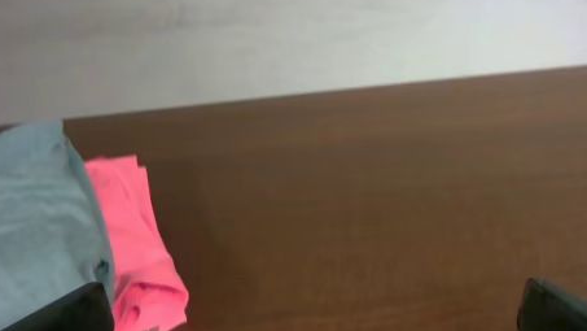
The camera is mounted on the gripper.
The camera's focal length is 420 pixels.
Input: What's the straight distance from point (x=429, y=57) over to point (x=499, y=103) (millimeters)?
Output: 121 mm
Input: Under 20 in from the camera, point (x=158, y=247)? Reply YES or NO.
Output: YES
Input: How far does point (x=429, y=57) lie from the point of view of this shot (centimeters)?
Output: 59.0 cm
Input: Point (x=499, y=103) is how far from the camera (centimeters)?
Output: 52.7 cm
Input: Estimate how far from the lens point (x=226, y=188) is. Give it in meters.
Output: 0.438 m
